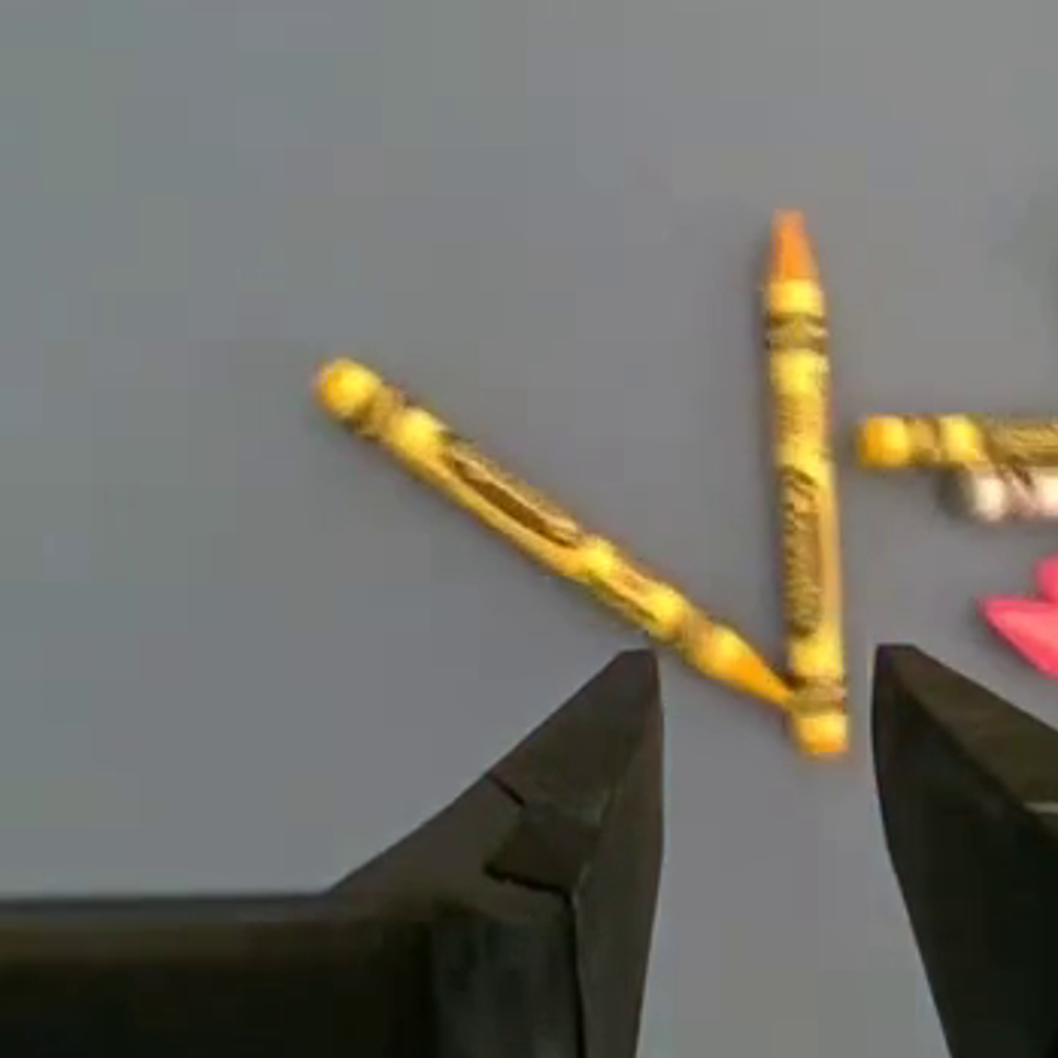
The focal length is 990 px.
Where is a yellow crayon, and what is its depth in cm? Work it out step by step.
Location: (365, 404)
Opposite edges: (322, 370), (787, 704)
Size in pixels = √((787 − 322)² + (704 − 370)²) = 573 px
Real size ≈ 9.2 cm
Distance = focal length × real size ÷ size in pixels = 990 × 9.2 ÷ 573 = 15.9 cm
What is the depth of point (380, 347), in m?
0.16
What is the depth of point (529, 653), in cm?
16.3
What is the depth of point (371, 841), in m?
0.16
